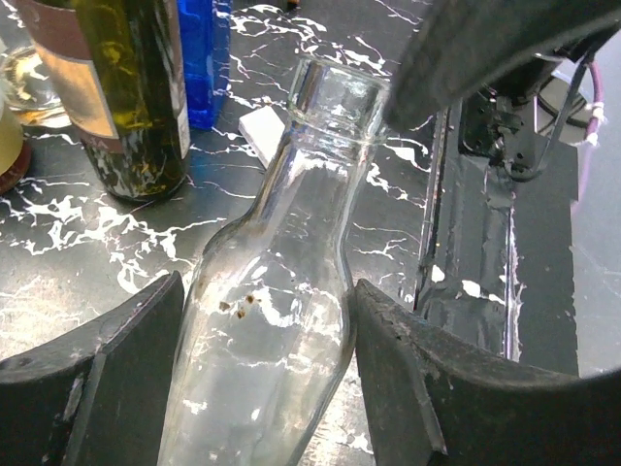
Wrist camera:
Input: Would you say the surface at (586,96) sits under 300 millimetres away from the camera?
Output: No
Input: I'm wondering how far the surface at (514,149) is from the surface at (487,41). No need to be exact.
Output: The distance is about 359 millimetres.
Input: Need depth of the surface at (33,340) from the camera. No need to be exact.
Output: The camera is 260 millimetres from the surface at (33,340).
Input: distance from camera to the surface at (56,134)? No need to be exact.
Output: 328 millimetres, roughly.
